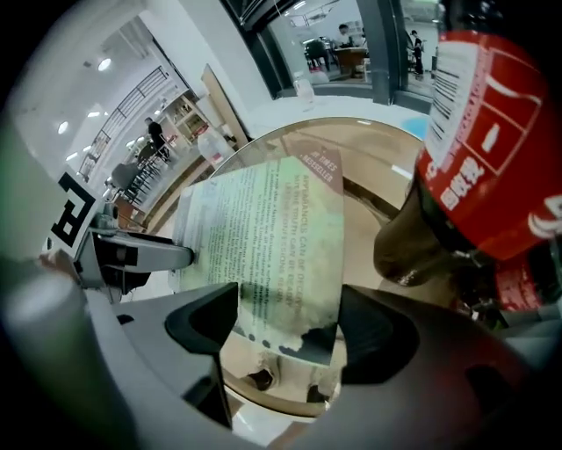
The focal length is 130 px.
(1) Now find how far point (x=283, y=313) is from point (x=223, y=160). Give it in cm. A rough figure will do.
Solution: Approximately 142 centimetres.
(2) If you stretched a string from point (x=288, y=109) straight to point (x=294, y=143), how long would it be in cm? A rough figure will do.
Solution: Approximately 51 centimetres.
(3) Let me check the distance from point (x=258, y=101) to point (x=305, y=280). Give it in cm. A rough figure will do.
Solution: Approximately 130 centimetres.
(4) Are the camera and point (x=288, y=109) more than 50 centimetres apart? Return a boolean.
Solution: True
(5) Estimate how far from the lens point (x=223, y=160) is. Give it in cm. A rough figure will do.
Solution: Approximately 117 centimetres.
(6) the depth at point (x=294, y=143) in cm? A rough figure will do.
Solution: Approximately 40 centimetres.
(7) camera to point (x=283, y=313) distance pls
Give it in cm. A rough figure will do.
Solution: Approximately 8 centimetres.
(8) Let me know the depth of point (x=305, y=280). Give it in cm. A rough figure will do.
Solution: Approximately 8 centimetres.
